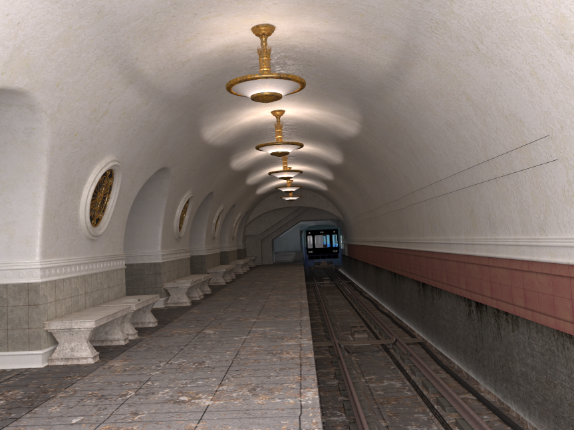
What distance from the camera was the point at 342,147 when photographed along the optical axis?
49.4 ft

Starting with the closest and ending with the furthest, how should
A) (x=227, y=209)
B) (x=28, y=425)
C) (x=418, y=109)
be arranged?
(x=28, y=425), (x=418, y=109), (x=227, y=209)

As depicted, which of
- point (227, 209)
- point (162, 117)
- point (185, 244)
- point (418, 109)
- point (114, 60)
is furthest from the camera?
point (227, 209)

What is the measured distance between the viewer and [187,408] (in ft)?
15.8

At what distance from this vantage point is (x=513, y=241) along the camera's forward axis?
705cm

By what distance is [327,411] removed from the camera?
8117 mm

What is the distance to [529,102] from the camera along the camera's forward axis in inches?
219

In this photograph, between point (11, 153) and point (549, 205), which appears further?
point (11, 153)

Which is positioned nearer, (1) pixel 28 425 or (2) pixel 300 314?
(1) pixel 28 425

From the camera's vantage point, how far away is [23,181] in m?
6.72

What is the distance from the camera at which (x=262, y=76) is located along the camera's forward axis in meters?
6.86

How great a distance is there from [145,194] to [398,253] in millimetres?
6832

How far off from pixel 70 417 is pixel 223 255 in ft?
66.0

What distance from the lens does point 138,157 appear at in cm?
957

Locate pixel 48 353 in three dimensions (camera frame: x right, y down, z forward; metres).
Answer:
(-2.82, 1.65, 6.98)

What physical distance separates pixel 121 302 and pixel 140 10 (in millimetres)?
4608

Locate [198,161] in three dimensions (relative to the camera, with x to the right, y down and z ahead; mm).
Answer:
(-2017, -1214, 13381)

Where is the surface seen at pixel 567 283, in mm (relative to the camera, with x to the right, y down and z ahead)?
(2692, 656, 5737)

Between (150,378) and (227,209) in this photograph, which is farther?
(227,209)

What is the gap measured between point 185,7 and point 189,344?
427cm

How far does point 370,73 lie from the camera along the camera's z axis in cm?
841

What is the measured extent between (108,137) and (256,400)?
4.51 m

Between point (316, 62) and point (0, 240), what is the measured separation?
4.96 meters
